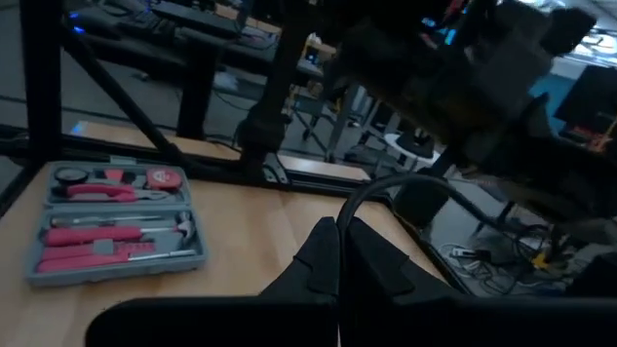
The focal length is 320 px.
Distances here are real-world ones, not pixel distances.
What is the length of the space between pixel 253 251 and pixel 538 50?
0.457m

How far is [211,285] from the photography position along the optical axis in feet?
1.436

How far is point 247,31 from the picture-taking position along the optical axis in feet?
3.647

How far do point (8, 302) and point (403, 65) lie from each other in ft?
1.493

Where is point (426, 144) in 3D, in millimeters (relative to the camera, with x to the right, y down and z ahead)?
(760, -185, 2033)

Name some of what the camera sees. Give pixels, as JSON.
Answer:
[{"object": "thin cord", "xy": [349, 214]}]

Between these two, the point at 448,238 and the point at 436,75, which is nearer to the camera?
the point at 436,75

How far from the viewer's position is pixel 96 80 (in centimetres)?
51.5

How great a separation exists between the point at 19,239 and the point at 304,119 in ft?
11.321

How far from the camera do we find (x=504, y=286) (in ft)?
7.305

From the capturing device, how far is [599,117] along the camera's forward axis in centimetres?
218.6

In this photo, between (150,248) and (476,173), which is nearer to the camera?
(476,173)

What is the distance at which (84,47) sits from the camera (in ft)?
1.624

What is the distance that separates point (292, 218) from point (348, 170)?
0.368 meters

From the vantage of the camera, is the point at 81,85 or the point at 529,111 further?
the point at 81,85

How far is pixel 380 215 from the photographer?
77.9cm

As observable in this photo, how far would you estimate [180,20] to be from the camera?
37.70 inches

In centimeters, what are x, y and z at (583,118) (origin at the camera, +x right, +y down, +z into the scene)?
(202.9, -40.7, 229.9)
